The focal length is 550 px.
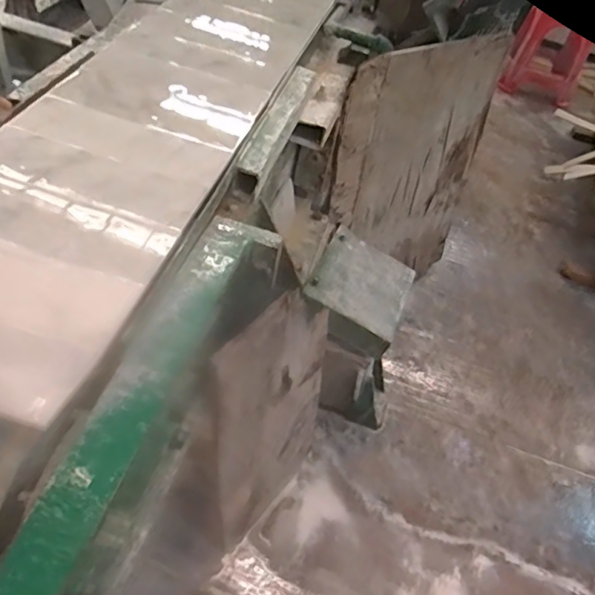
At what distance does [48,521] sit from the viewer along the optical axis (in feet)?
1.550

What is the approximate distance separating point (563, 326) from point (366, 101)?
39.07 inches

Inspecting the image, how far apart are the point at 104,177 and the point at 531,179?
6.160 ft

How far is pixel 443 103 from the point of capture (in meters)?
1.332

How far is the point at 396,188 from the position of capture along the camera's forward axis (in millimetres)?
1430

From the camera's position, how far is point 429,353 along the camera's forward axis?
1.577 meters

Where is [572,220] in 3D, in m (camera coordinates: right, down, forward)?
(1.021, -0.285, 2.056)

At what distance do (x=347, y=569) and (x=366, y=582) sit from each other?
48 millimetres

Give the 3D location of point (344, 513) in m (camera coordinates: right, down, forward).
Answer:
(0.105, 0.480, 1.233)

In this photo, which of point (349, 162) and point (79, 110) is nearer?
point (79, 110)

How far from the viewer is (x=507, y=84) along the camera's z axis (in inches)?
100.83

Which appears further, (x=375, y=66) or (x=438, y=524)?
(x=438, y=524)

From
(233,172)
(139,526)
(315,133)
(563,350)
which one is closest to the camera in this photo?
(139,526)

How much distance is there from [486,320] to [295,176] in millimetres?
797

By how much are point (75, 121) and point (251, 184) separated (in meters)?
0.269

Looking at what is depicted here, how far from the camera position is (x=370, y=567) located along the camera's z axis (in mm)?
1186

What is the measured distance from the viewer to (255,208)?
3.299ft

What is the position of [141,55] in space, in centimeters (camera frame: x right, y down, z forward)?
(-26.6, -41.3, 94.3)

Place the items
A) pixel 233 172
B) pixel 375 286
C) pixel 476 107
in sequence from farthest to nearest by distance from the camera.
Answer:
pixel 476 107 → pixel 375 286 → pixel 233 172

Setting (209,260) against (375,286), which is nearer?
(209,260)

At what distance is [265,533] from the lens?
121.3 centimetres

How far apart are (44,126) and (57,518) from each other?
0.545 m

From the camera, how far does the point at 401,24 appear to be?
4.820ft
